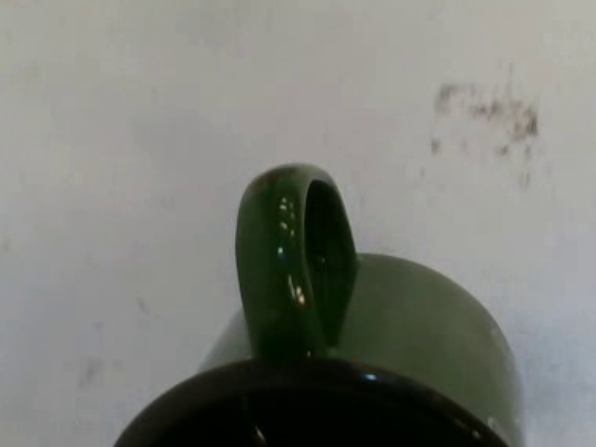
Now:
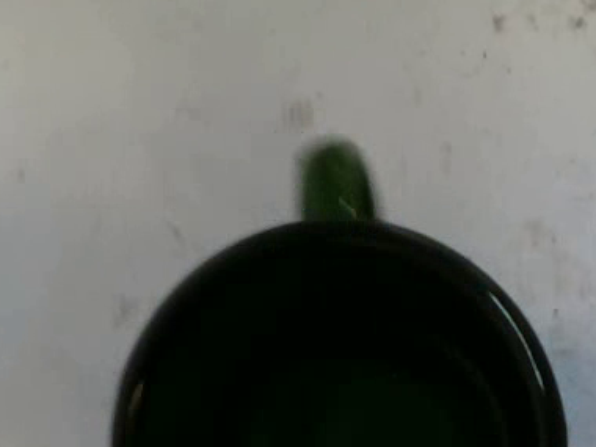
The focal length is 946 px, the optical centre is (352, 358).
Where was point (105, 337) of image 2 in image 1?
[72, 395]
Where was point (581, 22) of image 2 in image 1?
[506, 150]
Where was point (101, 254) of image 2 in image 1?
[74, 320]
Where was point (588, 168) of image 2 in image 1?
[507, 273]
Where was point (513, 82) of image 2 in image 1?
[447, 195]
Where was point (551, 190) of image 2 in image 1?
[474, 290]
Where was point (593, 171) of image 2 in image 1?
[511, 276]
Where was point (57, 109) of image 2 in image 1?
[44, 188]
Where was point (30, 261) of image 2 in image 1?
[9, 322]
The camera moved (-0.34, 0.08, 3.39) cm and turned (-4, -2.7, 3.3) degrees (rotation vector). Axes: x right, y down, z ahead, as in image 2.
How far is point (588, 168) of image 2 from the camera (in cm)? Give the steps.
Match in image 1: (507, 273)
Lens distortion: small
Without the rotation = (507, 273) rotated by (4, 2.7, -3.3) degrees = (548, 195)
Shift in x = 548 - 588 = -40 px
Pixels from centre = 548 - 352 = 196 px
Depth = (focal length · move right - pixels from centre · move ahead) / shift = (946 · (-0.34) - 196 · 3.39) / (-40) = (-321.64 - 664.44) / (-40) = -986.08 / (-40) = 24.7 cm
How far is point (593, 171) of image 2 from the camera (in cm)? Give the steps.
Match in image 1: (511, 276)
Lens distortion: small
Without the rotation = (511, 276) rotated by (4, 2.7, -3.3) degrees = (552, 197)
Shift in x = 552 - 593 = -41 px
Pixels from centre = 552 - 352 = 200 px
Depth = (focal length · move right - pixels from centre · move ahead) / shift = (946 · (-0.34) - 200 · 3.39) / (-41) = (-321.64 - 678) / (-41) = -999.64 / (-41) = 24.4 cm
